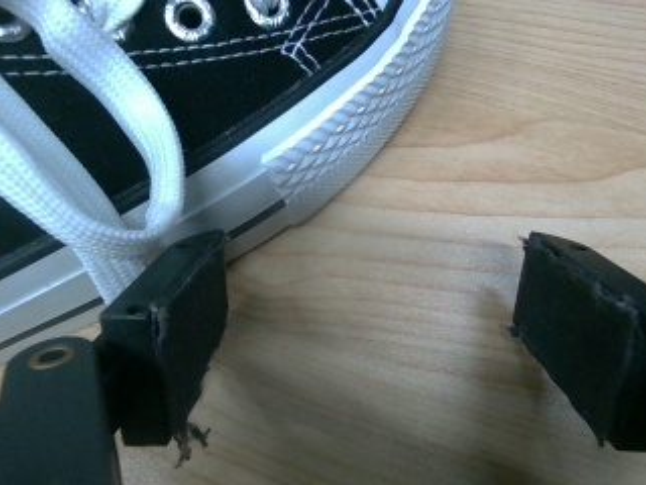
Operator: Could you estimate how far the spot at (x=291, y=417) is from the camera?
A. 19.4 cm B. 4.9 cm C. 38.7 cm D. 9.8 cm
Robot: D
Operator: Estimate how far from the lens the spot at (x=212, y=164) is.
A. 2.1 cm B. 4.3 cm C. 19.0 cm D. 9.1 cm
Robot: D
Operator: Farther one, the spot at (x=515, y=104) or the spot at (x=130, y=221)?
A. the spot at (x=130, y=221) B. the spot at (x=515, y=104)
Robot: B
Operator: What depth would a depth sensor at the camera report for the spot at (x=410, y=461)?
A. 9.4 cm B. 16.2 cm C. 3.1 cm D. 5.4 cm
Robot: A
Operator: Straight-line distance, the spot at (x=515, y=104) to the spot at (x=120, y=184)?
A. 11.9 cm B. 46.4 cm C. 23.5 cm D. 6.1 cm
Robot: A
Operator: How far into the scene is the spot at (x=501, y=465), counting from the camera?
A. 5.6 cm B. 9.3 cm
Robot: B
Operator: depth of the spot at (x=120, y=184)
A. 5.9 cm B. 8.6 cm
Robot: B
